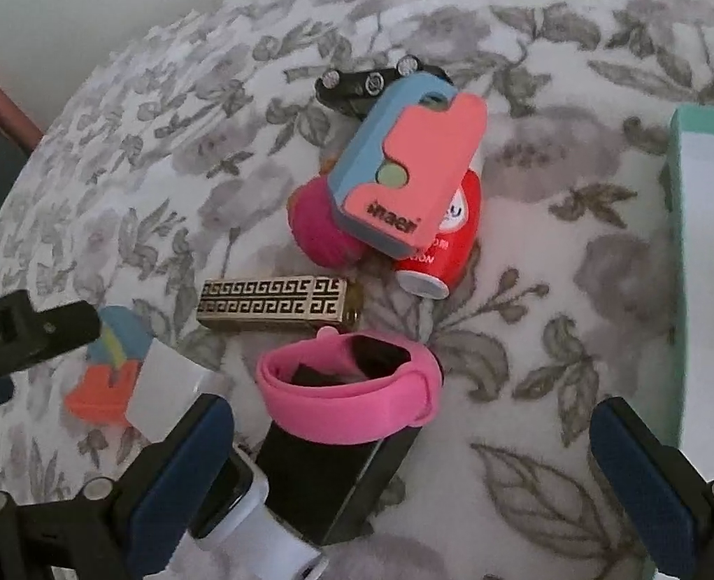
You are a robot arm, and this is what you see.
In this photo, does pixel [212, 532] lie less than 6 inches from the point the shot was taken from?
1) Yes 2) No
1)

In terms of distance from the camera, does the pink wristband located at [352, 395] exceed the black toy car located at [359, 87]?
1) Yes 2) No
2)

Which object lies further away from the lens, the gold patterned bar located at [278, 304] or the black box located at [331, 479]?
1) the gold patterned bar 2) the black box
1)

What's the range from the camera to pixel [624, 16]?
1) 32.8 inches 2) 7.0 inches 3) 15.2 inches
2)

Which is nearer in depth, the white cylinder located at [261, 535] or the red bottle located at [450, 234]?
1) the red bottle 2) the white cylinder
2)

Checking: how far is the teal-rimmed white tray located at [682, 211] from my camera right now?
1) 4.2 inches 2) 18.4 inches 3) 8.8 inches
1)

